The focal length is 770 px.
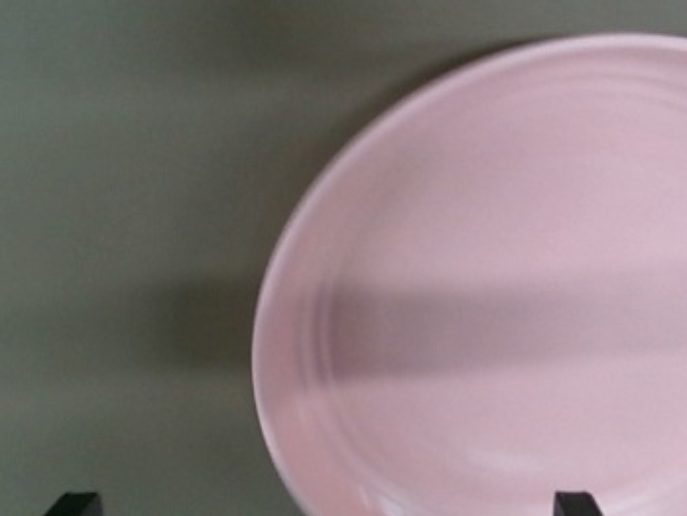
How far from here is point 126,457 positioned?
270mm

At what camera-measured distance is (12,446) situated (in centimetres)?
26.7

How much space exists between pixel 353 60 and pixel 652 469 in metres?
0.18

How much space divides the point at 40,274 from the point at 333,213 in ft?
0.32

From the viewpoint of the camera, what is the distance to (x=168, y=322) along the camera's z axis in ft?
0.81

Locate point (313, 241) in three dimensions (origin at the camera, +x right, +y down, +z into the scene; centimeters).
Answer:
(-0.8, -0.5, 21.2)

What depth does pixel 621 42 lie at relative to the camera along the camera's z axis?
0.617 ft

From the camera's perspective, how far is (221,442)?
10.56 inches

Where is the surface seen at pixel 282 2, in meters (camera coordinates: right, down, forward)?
(-0.017, -0.070, 0.207)

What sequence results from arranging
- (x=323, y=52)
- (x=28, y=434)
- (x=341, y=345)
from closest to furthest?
(x=323, y=52), (x=341, y=345), (x=28, y=434)

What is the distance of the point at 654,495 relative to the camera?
0.27 metres

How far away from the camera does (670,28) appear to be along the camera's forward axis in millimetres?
212

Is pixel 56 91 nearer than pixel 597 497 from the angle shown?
Yes

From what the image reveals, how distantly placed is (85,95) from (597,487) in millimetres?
215

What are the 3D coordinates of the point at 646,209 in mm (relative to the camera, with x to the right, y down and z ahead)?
(93, -15, 228)

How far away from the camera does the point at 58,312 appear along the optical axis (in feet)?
0.81

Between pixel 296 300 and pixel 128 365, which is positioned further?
pixel 128 365

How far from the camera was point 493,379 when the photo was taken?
0.828 feet

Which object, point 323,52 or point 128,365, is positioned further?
point 128,365

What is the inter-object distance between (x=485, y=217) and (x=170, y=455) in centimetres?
13.7

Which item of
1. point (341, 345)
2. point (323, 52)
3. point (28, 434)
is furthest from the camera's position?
point (28, 434)

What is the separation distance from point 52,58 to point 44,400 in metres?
0.11

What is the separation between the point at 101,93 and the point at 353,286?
9.2cm
